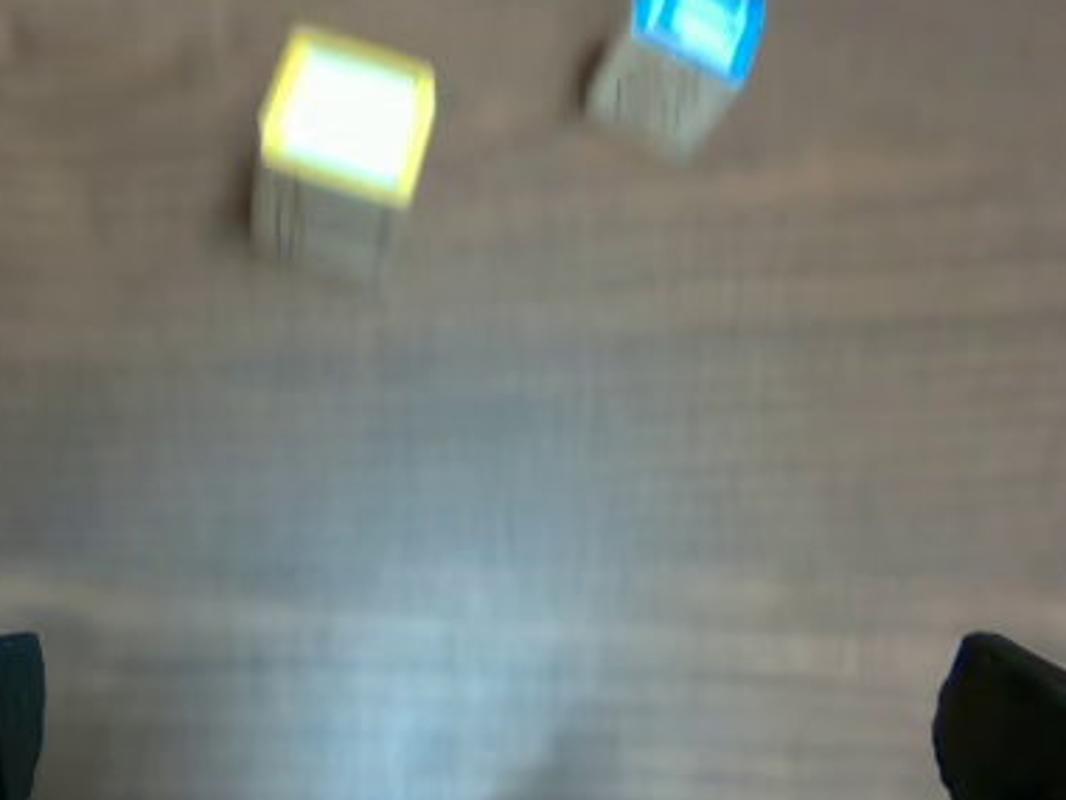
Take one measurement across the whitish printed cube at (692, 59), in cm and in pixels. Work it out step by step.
Actual size ~ 3.0 cm
Endpoints: (626, 26), (741, 84)
Apparent size = sqrt((741 - 626)**2 + (84 - 26)**2) = 129 px
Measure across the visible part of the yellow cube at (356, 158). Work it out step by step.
Actual size ~ 3.0 cm
Endpoints: (262, 133), (419, 176)
Apparent size = sqrt((419 - 262)**2 + (176 - 133)**2) = 163 px
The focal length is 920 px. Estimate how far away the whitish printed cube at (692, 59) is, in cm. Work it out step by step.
Distance from the camera = focal length * actual size / apparent size = 920 * 3.0 / 129 = 21.4 cm
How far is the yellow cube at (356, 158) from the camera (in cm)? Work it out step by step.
Distance from the camera = focal length * actual size / apparent size = 920 * 3.0 / 163 = 16.9 cm
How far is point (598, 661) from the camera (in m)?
0.171
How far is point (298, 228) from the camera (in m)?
0.187
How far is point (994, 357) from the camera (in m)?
0.231
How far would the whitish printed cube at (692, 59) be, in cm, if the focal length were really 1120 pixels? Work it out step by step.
Distance from the camera = focal length * actual size / apparent size = 1120 * 3.0 / 129 = 26.0 cm
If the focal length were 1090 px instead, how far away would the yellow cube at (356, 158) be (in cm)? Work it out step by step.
Distance from the camera = focal length * actual size / apparent size = 1090 * 3.0 / 163 = 20.1 cm
